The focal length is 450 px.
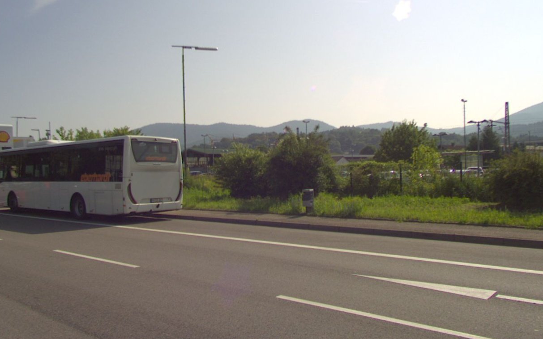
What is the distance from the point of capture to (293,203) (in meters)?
16.3

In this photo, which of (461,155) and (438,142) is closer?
(438,142)

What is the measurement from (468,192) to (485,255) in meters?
8.99

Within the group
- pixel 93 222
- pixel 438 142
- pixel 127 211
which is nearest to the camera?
pixel 127 211

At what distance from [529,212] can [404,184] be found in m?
6.37

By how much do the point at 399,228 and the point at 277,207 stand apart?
5.53 meters

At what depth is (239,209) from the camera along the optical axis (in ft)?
55.3

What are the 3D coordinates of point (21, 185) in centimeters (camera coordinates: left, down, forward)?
(1121, 71, 1945)

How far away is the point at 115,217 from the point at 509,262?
11847mm

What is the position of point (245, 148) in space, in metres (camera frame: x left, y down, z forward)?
(1.28, -1.00, 21.58)

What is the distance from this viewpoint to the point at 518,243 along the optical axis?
979cm

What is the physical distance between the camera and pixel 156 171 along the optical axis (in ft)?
51.0

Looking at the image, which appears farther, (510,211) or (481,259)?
(510,211)

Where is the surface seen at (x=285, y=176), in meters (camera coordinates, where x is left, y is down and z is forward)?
(-0.57, 0.28, 18.65)

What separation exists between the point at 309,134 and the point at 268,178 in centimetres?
262

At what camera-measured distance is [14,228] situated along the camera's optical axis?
1449cm

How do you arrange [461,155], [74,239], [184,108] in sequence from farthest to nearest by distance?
[461,155]
[184,108]
[74,239]

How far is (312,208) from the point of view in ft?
49.9

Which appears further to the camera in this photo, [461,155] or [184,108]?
[461,155]

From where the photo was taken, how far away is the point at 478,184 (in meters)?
14.5

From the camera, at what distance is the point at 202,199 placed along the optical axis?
22616mm

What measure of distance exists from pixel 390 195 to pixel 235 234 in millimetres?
9658

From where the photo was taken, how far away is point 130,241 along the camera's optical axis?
10892 mm
